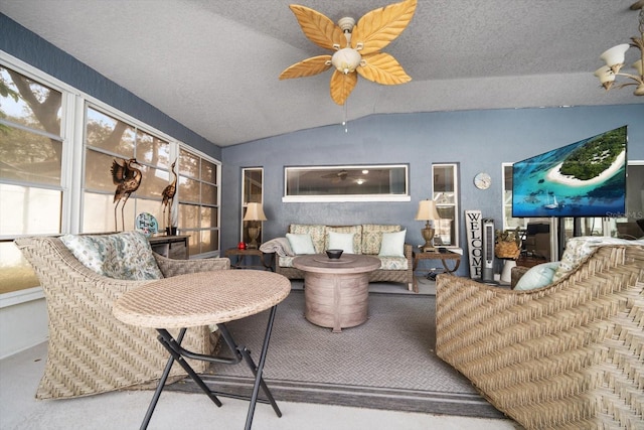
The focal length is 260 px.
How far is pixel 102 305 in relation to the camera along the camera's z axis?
1350 millimetres

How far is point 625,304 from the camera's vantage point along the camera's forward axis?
0.84m

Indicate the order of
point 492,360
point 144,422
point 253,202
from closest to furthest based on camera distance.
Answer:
point 144,422 < point 492,360 < point 253,202

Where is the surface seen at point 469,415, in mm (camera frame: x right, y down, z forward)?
(726, 986, 1264)

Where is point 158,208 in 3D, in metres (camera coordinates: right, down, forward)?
(-2.25, -0.08, 3.54)

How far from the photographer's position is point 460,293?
1.48m

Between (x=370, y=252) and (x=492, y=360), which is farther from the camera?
(x=370, y=252)

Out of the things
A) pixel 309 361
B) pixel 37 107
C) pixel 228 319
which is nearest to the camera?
pixel 228 319

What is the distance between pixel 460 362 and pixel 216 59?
3.30 m

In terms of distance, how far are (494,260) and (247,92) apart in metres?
4.57

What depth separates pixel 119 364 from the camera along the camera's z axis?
1394mm

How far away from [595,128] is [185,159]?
22.4 ft

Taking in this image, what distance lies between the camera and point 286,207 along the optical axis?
16.2 feet

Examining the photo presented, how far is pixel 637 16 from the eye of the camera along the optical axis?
7.94ft

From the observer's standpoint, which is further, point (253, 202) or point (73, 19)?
point (253, 202)

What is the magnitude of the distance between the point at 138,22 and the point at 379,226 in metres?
3.82

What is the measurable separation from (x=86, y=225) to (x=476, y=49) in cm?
453

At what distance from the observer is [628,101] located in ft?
14.0

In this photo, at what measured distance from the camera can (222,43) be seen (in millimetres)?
2445

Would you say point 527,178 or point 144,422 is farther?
point 527,178

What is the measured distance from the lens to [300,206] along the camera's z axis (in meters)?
4.89

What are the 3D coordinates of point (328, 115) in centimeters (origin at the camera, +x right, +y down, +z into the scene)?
(11, -170, 438)

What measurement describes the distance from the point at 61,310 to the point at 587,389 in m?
2.37
